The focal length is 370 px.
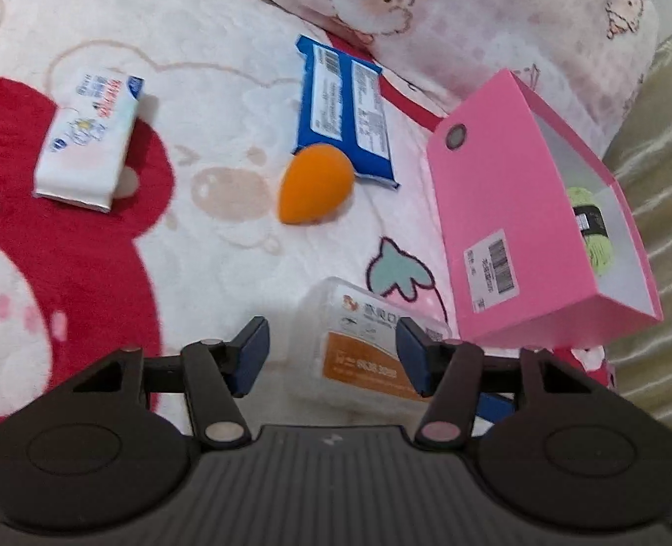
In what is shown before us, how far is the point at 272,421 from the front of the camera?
160mm

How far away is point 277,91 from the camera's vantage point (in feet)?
0.789

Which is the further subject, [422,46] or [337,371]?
[422,46]

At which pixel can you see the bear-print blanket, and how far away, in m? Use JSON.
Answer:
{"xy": [79, 280], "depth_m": 0.133}

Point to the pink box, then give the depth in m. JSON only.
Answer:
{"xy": [514, 241], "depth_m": 0.223}

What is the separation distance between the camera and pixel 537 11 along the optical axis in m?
0.287

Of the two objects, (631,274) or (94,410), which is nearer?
(94,410)

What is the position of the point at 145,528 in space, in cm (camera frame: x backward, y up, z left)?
(-3.9, -3.8, 2.7)

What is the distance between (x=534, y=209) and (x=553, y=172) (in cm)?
2.7

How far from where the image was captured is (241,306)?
0.576 ft

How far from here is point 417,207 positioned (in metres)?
0.282

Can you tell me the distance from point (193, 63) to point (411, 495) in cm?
25.5

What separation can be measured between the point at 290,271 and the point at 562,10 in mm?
422

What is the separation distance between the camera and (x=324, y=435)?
0.064 meters

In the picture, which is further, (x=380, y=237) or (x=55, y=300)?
(x=380, y=237)

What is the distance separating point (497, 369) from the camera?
0.298ft

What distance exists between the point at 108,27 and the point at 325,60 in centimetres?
16.3

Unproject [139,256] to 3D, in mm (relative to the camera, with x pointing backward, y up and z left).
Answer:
(-154, 6, 91)

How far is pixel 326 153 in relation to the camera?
0.656ft
